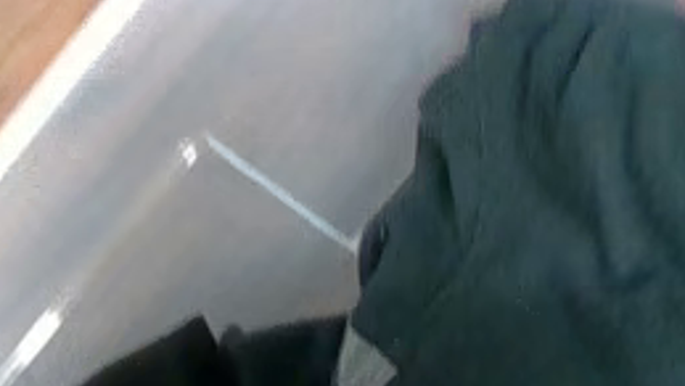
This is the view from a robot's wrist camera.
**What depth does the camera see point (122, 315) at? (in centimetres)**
24.6

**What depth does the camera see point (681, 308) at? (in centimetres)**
17.7

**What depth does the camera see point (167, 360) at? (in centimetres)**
21.8

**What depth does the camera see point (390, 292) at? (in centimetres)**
20.3

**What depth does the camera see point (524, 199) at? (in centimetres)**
19.4

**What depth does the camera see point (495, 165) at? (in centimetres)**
19.9

